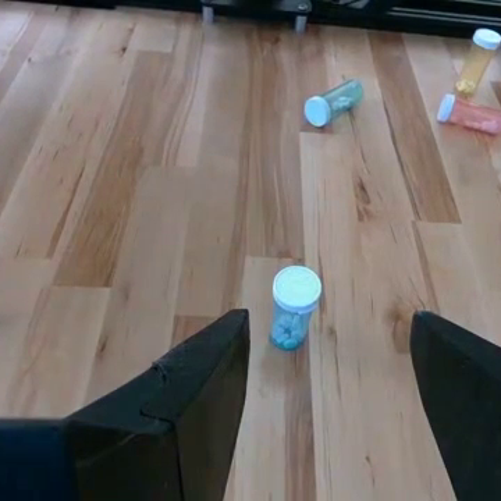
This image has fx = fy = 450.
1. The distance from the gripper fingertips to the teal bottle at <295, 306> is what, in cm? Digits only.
12.9
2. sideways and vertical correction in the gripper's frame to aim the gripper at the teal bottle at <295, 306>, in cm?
left by 1.2 / down by 5.2
